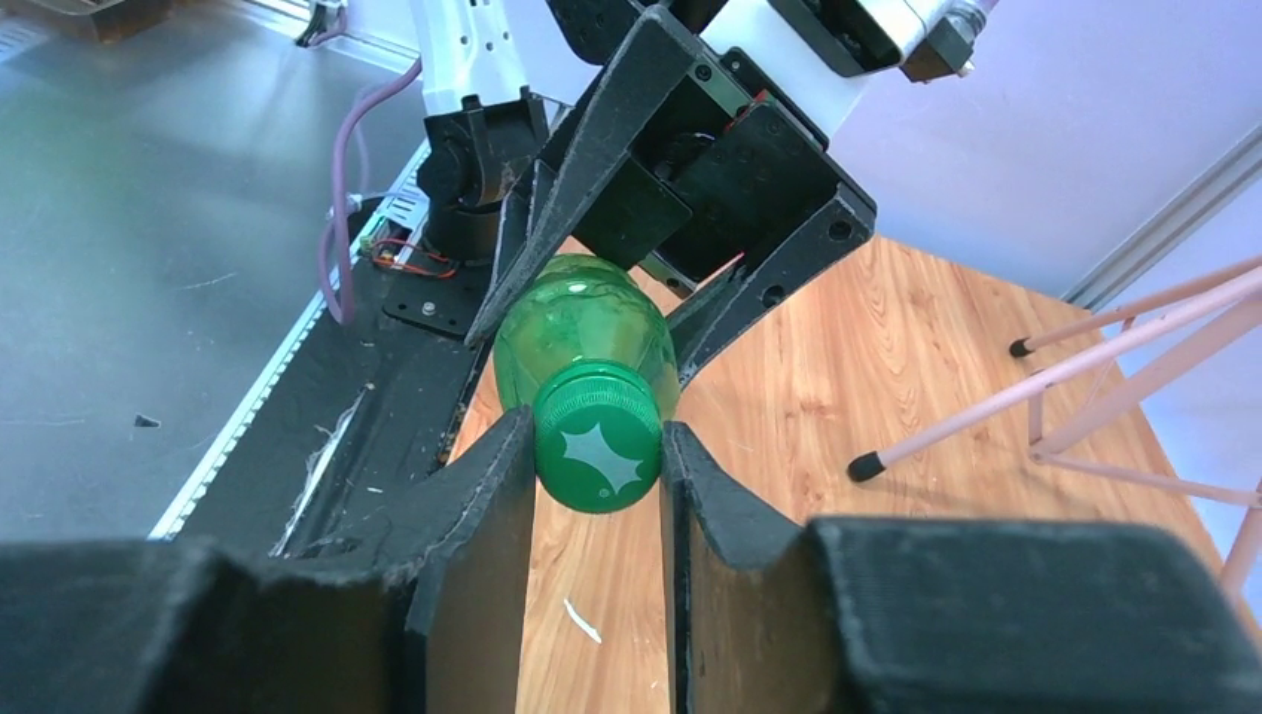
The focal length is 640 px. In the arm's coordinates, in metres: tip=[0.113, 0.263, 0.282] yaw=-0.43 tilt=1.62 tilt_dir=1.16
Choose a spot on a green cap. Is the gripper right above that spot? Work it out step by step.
Green cap: pixel (597, 432)
Going straight down, the gripper lands at: (599, 430)
Offset right in the picture ≈ -0.002 m
Offset up in the picture ≈ -0.008 m
Picture right, in the arm's axes = (cos(yaw), sin(yaw)) = (cos(-0.43), sin(-0.43)) = (0.909, -0.417)
Picture up, in the arm's axes = (-sin(yaw), cos(yaw)) = (0.417, 0.909)
Move = offset right × picture right + offset up × picture up = -0.002 × (0.909, -0.417) + (-0.008) × (0.417, 0.909) = (-0.005, -0.006) m
Goal = tip + move = (0.113, 0.263) + (-0.005, -0.006) = (0.108, 0.257) m
Distance to move = √((-0.005)² + (-0.006)²) = 0.008 m
Lined up (within 0.02 m)? 0.008 < 0.02, so yes
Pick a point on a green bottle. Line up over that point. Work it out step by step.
Green bottle: pixel (615, 397)
Going straight down, the gripper lands at: (599, 430)
Offset right in the picture ≈ 0.000 m
Offset up in the picture ≈ -0.002 m
Picture right, in the arm's axes = (cos(yaw), sin(yaw)) = (cos(-0.43), sin(-0.43)) = (0.909, -0.417)
Picture up, in the arm's axes = (-sin(yaw), cos(yaw)) = (0.417, 0.909)
Move = offset right × picture right + offset up × picture up = 0.000 × (0.909, -0.417) + (-0.002) × (0.417, 0.909) = (-0.001, -0.002) m
Goal = tip + move = (0.113, 0.263) + (-0.001, -0.002) = (0.112, 0.261) m
Distance to move = √((-0.001)² + (-0.002)²) = 0.002 m
Already lined up (within 0.02 m)? 0.002 < 0.02, so yes
